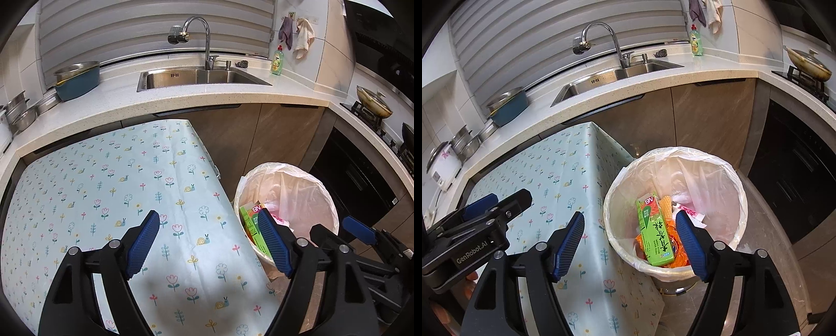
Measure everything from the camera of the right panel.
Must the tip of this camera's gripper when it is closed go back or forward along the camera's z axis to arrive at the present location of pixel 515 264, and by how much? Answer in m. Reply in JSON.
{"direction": "back", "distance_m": 0.074}

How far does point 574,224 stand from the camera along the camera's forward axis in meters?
0.091

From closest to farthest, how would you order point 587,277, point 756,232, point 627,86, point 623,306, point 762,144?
point 623,306 < point 587,277 < point 627,86 < point 762,144 < point 756,232

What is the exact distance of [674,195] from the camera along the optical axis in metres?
0.407

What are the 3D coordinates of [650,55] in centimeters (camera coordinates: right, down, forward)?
(12.9, -76.4, 82.7)

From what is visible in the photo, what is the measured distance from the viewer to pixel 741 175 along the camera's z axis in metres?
0.953

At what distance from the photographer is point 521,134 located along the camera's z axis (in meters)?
0.469

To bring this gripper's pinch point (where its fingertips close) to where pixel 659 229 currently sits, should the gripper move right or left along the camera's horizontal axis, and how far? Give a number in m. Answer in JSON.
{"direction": "right", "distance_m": 0.053}

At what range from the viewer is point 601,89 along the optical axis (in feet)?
1.649

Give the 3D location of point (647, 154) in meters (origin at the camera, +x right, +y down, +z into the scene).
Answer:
(0.036, -0.041, 0.334)

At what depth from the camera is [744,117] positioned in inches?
26.02

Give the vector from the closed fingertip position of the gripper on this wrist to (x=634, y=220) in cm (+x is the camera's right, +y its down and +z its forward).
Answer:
(0.8, 7.1, 23.0)

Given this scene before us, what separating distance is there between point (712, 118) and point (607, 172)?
1.813 ft

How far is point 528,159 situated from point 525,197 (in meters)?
0.394

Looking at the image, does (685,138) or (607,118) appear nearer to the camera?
(607,118)

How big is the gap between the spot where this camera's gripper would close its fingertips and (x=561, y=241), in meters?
0.066

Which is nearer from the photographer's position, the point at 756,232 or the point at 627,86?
the point at 627,86

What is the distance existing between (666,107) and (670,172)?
1.048ft

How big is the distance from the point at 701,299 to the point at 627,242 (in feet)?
2.429

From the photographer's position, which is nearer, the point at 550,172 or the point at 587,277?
the point at 587,277

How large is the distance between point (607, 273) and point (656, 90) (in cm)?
54.0

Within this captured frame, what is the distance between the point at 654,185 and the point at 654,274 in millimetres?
226

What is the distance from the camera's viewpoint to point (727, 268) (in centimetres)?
5.3

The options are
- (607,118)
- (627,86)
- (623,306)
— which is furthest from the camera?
(607,118)

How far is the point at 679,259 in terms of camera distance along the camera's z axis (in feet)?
0.767

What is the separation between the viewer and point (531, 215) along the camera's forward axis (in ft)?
0.896

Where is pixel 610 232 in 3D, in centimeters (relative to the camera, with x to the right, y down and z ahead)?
(-3.0, 9.1, 24.0)
